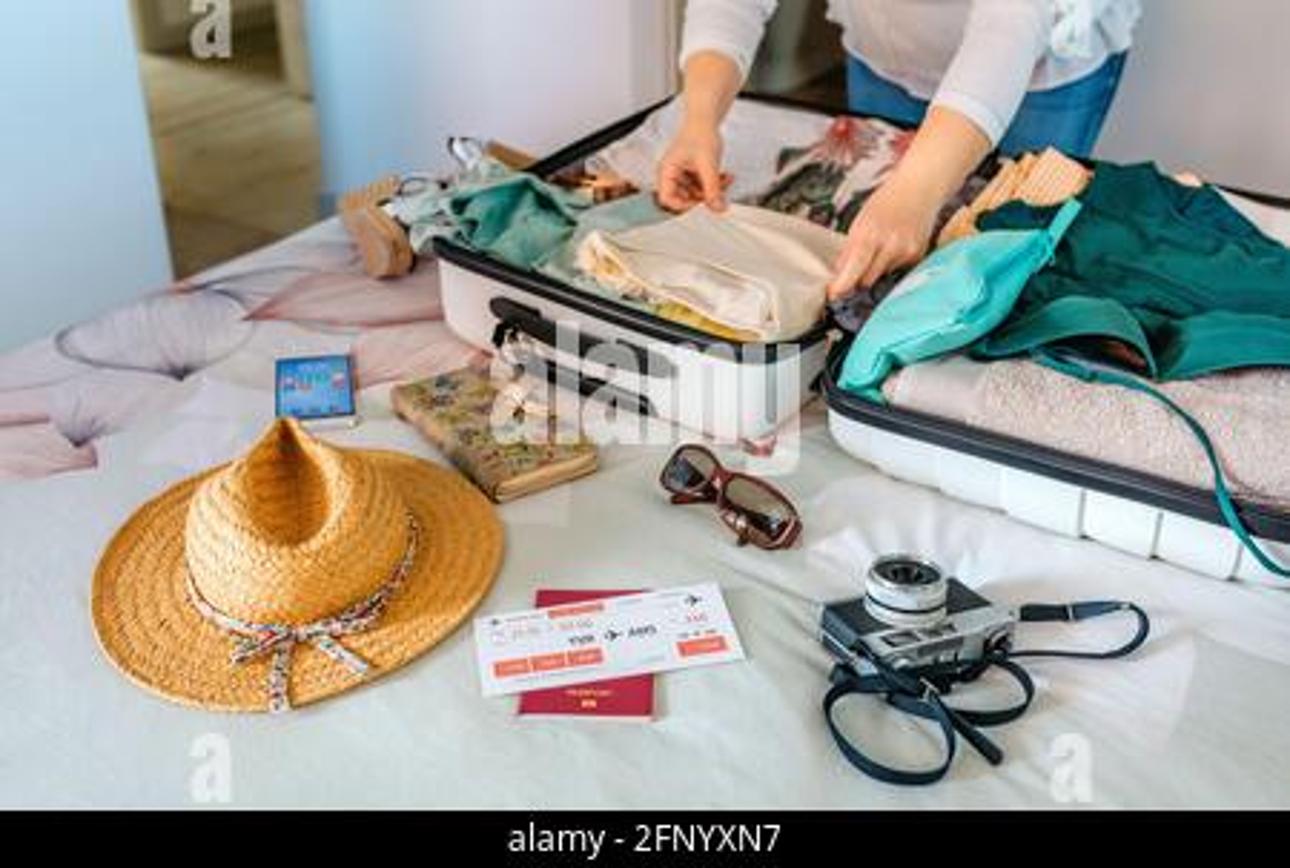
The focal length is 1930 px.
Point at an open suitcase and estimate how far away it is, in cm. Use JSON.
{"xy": [626, 339], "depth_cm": 176.3}
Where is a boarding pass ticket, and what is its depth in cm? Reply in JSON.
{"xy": [606, 640], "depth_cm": 150.7}
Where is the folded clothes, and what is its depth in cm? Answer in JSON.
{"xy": [723, 267], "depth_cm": 175.9}
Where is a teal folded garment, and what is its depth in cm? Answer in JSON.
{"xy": [950, 302], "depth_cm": 164.2}
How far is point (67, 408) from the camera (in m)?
1.800
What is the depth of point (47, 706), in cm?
144.6
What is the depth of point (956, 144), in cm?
180.4
